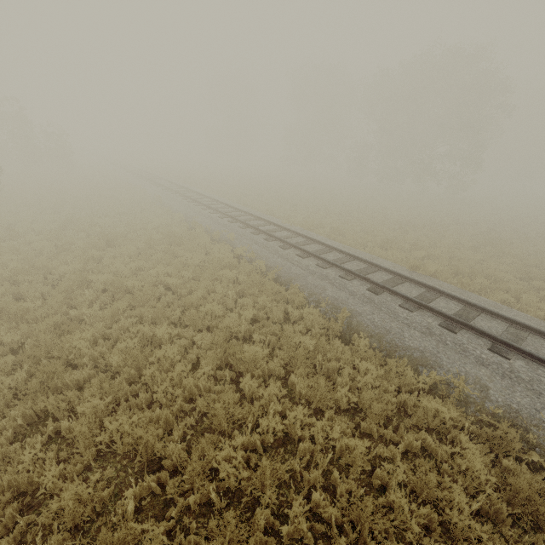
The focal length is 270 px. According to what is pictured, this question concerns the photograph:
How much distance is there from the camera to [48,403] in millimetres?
4949

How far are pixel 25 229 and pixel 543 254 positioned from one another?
28053 mm

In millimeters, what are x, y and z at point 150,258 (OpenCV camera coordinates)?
(-5318, -611, 11859)

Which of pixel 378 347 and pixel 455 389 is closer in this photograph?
pixel 455 389

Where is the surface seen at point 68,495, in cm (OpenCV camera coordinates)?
(-279, 305, 373)

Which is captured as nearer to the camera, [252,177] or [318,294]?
[318,294]

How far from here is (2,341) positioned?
21.5 feet

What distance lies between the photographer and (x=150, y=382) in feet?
19.2

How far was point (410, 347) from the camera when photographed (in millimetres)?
7195

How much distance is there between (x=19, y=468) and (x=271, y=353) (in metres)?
4.98

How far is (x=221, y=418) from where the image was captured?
5012 millimetres

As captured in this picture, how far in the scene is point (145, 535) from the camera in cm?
352

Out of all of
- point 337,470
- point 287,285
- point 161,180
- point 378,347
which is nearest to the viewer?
point 337,470

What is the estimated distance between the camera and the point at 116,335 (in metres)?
7.15

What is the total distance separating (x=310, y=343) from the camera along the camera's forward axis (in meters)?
7.14

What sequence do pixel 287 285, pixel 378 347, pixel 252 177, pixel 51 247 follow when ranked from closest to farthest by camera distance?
pixel 378 347 → pixel 287 285 → pixel 51 247 → pixel 252 177

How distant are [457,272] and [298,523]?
12.4 meters

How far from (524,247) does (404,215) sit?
8.43 meters

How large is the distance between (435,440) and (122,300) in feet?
28.6

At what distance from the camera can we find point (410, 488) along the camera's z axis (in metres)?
4.44

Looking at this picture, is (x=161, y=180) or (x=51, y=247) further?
(x=161, y=180)

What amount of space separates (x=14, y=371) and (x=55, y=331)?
3.52 feet
